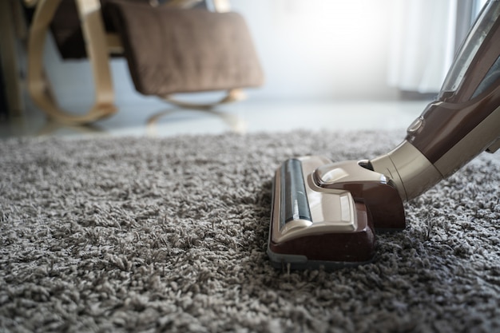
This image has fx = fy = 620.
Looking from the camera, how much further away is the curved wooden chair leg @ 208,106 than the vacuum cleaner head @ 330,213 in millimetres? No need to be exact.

1732 mm.

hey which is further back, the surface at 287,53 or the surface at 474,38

The surface at 287,53.

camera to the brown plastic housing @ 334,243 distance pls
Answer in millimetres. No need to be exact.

715 mm.

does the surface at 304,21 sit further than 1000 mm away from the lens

Yes.

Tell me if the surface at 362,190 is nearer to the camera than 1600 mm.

Yes.

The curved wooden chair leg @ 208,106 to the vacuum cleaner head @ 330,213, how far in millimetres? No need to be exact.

1776 mm.

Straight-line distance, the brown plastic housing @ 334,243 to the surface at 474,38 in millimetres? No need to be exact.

312 mm.

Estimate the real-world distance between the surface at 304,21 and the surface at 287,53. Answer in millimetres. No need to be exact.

165 mm.

